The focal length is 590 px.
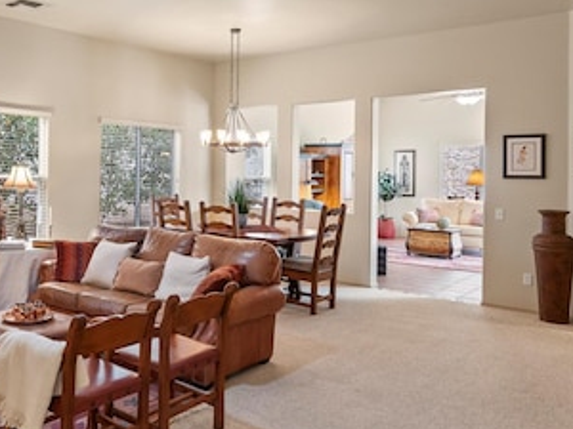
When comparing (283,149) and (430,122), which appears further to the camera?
(430,122)

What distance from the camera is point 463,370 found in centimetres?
473

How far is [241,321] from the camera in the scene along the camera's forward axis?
163 inches

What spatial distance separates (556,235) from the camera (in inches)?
245

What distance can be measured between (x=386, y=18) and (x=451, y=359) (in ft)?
11.1

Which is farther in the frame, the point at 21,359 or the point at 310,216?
the point at 310,216

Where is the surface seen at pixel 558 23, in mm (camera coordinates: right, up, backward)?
(2584, 1899, -6301)

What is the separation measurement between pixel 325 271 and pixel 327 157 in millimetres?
5489

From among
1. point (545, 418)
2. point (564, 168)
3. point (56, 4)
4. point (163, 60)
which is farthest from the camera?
point (163, 60)

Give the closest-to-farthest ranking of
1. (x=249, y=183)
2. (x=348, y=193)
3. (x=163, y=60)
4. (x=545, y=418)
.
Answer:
1. (x=545, y=418)
2. (x=163, y=60)
3. (x=249, y=183)
4. (x=348, y=193)

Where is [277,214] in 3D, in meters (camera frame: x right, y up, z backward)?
(-0.15, 0.01, -7.82)

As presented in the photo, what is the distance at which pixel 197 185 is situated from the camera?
8.52 meters

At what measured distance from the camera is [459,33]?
22.5ft

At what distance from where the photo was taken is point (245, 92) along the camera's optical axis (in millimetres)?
8374

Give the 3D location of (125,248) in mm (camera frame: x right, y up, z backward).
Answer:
(-1434, -309, -5065)

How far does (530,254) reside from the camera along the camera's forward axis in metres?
6.67

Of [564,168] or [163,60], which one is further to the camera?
[163,60]

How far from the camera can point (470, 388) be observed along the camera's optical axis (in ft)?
14.4

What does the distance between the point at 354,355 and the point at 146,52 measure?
15.4ft

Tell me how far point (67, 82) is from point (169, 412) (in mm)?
4650

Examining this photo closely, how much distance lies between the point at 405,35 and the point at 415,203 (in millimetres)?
6180

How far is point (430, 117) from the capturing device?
12.7 metres

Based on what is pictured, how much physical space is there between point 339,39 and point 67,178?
3.67 m
